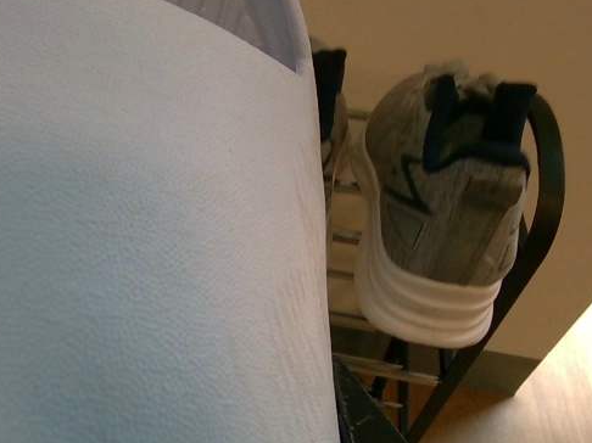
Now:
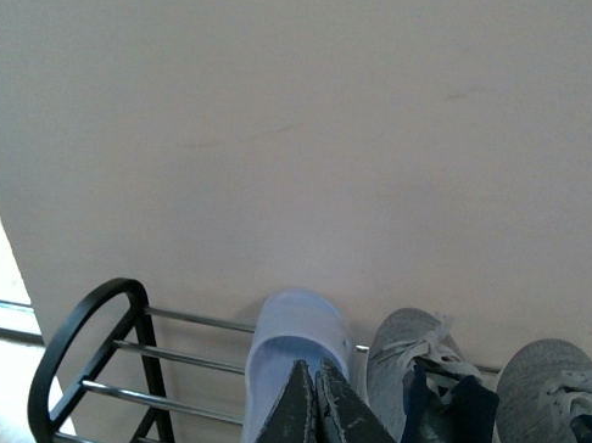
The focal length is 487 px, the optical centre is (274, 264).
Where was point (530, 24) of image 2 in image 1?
out of view
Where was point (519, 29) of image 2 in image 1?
out of view
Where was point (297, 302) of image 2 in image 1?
hidden
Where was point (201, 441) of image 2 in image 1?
hidden
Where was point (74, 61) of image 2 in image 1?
out of view
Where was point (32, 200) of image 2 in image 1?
out of view
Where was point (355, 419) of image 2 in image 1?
on the gripper
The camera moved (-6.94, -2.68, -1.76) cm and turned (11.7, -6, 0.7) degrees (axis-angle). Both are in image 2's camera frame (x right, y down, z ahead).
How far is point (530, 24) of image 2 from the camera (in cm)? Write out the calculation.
Same point in image 1: out of view, so can't triangulate
Depth by eye ≈ 35.2 cm
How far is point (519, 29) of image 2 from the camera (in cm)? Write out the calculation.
Same point in image 1: out of view, so can't triangulate
Depth by eye ≈ 35.4 cm
